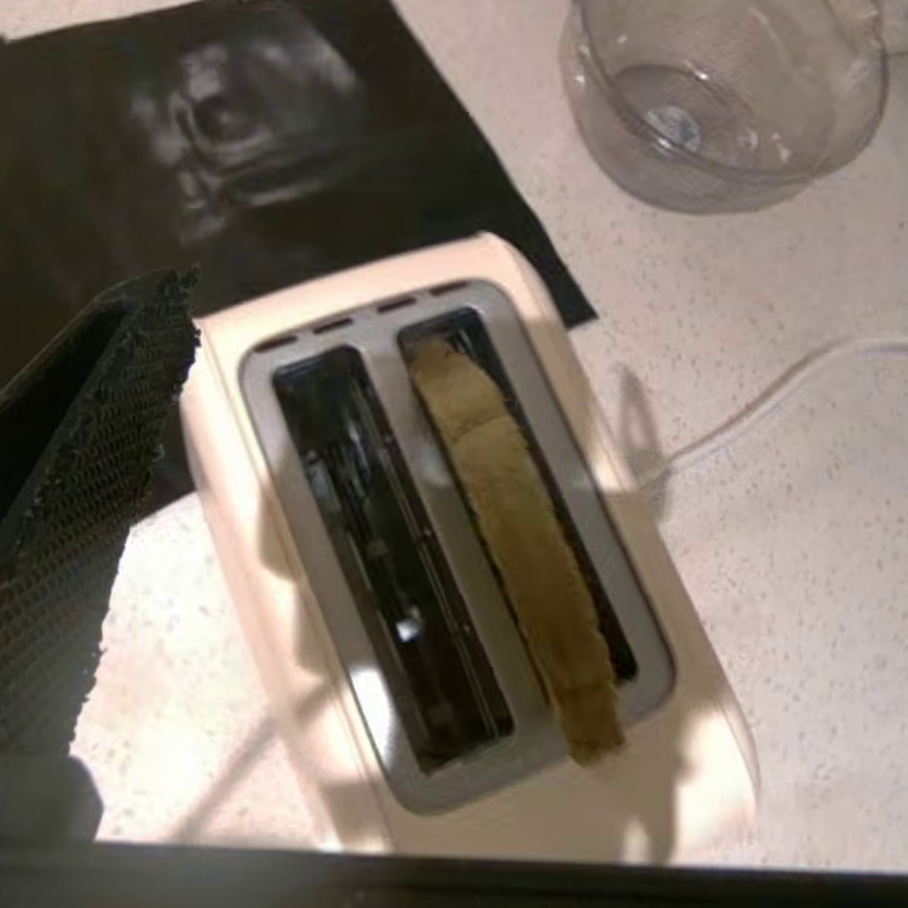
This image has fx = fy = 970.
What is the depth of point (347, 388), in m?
0.275
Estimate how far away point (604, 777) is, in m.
0.279
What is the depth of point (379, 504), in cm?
26.5
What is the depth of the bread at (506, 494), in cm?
25.6
